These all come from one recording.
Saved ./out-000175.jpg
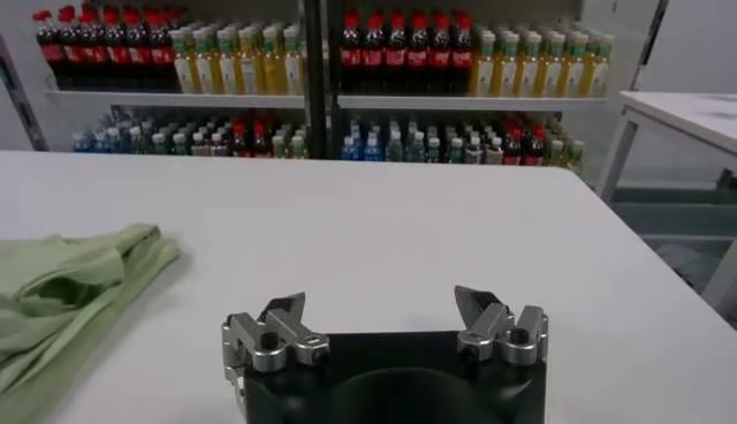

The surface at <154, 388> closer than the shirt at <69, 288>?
Yep.
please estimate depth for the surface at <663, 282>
Around 384 millimetres.
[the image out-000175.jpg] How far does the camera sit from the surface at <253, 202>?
Around 503 millimetres.
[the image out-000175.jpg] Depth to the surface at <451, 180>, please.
Around 572 millimetres.
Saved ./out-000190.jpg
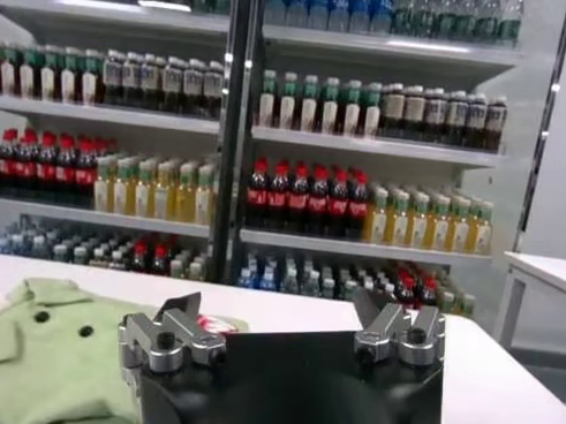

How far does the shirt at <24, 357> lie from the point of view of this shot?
Around 351 millimetres.
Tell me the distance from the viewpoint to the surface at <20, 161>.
Around 1306 millimetres.
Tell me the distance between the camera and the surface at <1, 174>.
Around 1309 millimetres.
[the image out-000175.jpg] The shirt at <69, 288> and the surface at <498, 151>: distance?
Around 1228 millimetres.
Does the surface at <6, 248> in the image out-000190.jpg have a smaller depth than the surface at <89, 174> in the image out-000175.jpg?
Nope.
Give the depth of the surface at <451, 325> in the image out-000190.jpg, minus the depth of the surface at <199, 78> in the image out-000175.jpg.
-655 millimetres.
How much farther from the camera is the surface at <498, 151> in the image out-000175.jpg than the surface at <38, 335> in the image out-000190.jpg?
924 millimetres.
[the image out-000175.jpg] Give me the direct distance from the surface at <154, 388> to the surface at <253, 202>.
Around 271 millimetres.
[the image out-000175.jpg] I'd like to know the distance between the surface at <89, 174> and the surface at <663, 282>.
Around 749 millimetres.
